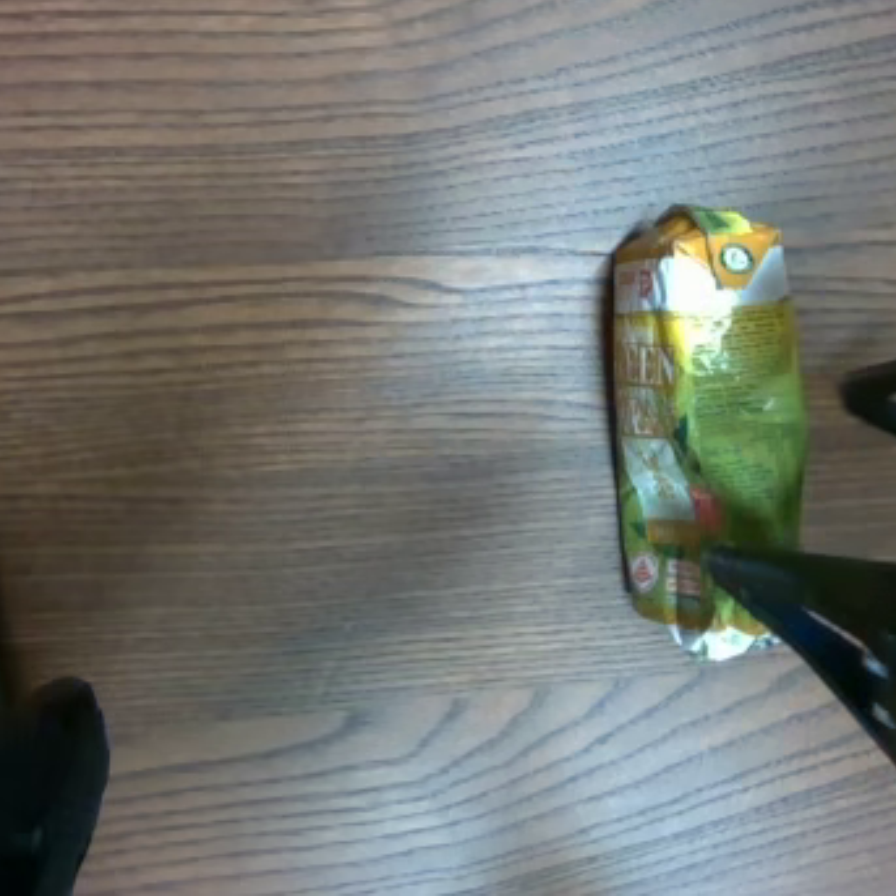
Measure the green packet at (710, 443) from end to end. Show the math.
True size ≈ 14.5 cm
Edges: (699, 209), (722, 660)
Size in the image = sqrt((722 - 699)^2 + (660 - 209)^2) = 452 px
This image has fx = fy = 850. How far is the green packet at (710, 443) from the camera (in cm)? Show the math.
Depth = focal length * true size / size in the image = 850 * 14.5 / 452 = 27.3 cm
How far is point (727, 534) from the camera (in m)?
0.269
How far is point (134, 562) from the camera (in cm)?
29.2
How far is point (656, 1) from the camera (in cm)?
29.0
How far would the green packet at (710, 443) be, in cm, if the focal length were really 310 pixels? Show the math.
Depth = focal length * true size / size in the image = 310 * 14.5 / 452 = 9.9 cm
